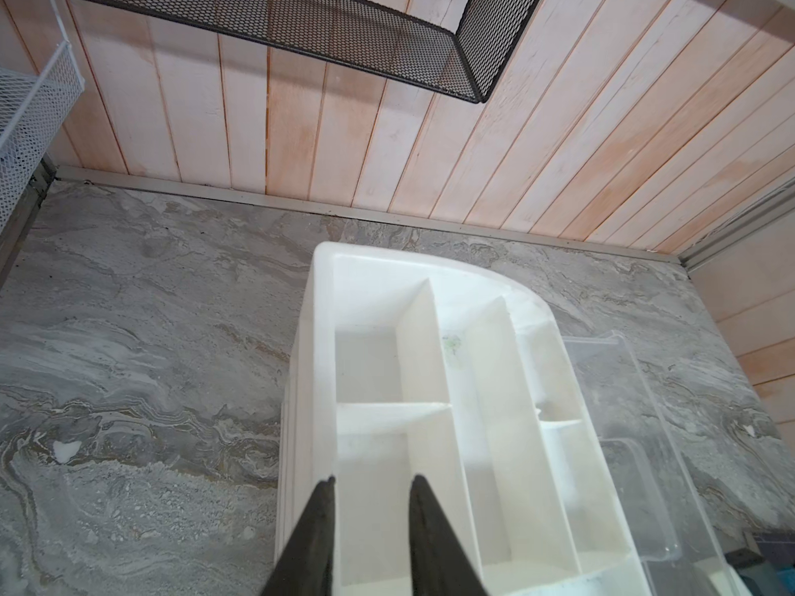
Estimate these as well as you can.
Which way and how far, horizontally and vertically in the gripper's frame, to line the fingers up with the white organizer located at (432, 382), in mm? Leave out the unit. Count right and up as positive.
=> 29, -21
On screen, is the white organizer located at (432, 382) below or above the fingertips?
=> above
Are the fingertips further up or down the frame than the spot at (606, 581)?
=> up
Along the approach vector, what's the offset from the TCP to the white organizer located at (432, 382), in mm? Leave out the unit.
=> 68
